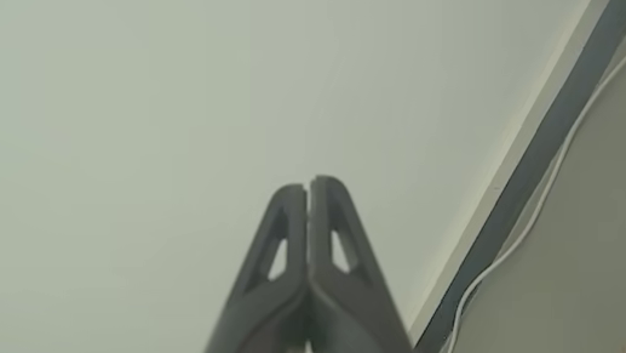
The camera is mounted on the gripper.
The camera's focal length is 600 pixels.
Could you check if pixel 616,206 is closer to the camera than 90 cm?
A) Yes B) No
A) Yes
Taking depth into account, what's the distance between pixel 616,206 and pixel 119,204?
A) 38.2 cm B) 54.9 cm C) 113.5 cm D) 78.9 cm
B) 54.9 cm
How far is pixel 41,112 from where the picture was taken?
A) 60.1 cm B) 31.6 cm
A) 60.1 cm
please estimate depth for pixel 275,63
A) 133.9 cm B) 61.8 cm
B) 61.8 cm
